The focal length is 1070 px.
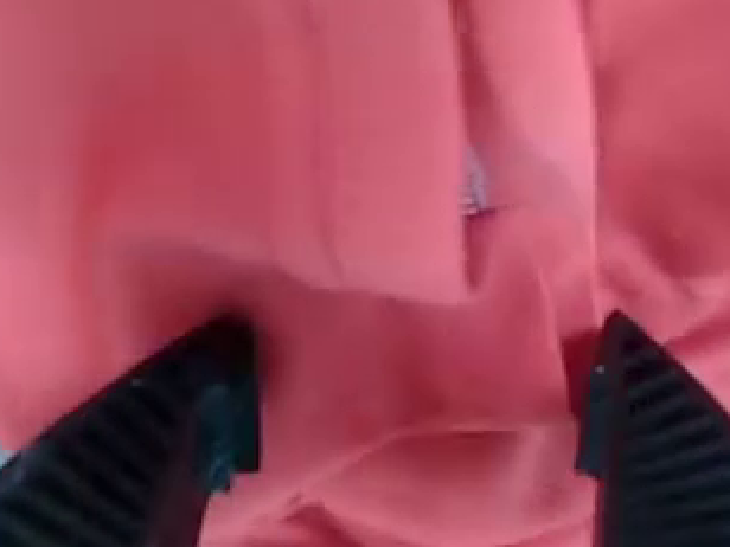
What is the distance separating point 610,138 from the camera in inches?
5.01

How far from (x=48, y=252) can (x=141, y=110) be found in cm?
2.5

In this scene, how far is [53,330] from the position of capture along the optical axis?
146 millimetres

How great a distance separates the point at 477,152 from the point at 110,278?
0.050 metres

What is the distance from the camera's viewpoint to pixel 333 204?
0.418 feet

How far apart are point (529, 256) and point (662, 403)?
1.10 inches

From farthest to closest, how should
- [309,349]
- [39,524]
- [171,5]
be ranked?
[309,349] → [171,5] → [39,524]

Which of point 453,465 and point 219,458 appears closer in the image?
point 219,458

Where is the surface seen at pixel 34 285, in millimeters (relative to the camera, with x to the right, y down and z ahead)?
(-44, 2, 142)

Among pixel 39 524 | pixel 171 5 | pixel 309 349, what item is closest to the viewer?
pixel 39 524

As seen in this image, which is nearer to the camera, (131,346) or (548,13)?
(548,13)

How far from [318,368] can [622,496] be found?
0.165 ft

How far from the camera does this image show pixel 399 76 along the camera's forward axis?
4.65 inches

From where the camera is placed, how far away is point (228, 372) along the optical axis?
0.123m

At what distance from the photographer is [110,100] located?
0.412 ft

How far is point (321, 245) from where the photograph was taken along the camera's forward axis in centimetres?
13.1

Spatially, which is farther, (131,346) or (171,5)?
(131,346)

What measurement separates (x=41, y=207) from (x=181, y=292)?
0.021 m

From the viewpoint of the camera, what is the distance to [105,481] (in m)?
0.102

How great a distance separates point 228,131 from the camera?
0.410ft

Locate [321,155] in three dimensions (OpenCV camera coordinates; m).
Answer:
(-0.005, -0.014, 0.124)

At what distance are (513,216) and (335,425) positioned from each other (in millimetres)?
36

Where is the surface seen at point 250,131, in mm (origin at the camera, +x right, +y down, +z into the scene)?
(-13, -17, 125)
